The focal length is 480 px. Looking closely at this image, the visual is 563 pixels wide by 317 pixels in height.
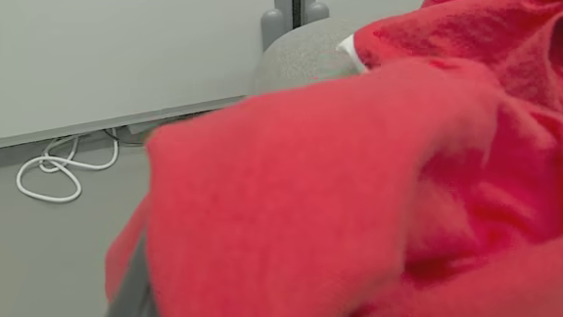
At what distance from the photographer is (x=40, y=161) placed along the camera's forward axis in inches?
34.30

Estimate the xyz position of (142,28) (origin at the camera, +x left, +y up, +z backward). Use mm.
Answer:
(227, 211, -748)

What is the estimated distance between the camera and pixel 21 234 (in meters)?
0.744

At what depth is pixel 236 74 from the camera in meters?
0.848

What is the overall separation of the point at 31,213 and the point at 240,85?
42.4 cm

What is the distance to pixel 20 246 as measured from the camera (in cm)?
72.6

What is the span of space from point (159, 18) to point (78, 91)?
0.644ft

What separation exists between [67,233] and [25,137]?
0.213 m

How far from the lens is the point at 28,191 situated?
0.819 metres

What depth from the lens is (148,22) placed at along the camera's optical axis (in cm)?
74.4

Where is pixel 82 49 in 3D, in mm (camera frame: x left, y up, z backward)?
(327, 179, -744)

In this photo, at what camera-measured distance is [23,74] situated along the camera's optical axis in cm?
74.4

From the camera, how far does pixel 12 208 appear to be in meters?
0.788

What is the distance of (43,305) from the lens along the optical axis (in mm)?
650

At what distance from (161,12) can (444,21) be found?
0.527 m

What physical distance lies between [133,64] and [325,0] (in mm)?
342

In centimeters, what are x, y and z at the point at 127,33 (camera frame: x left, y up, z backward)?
(25.1, 20.3, -74.6)
